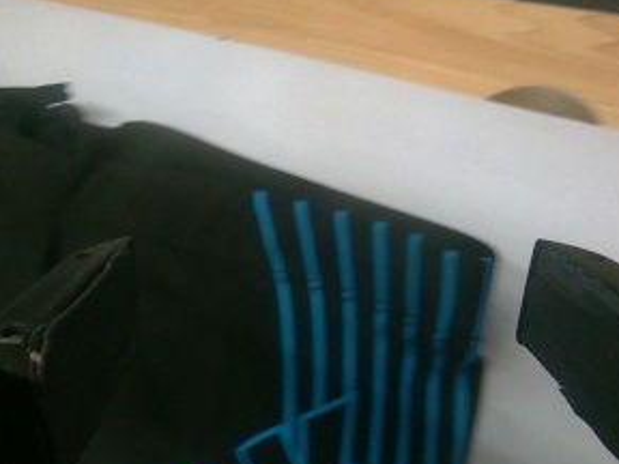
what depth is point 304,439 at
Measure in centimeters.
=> Approximately 11.7 cm.
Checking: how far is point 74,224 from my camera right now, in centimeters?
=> Depth: 17.7 cm.
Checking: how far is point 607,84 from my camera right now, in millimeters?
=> It's about 215 mm away.
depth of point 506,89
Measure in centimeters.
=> Somewhere near 22.2 cm.
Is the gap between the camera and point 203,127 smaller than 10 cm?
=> no
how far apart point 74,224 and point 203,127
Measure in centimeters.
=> I'd say 6.7 cm.
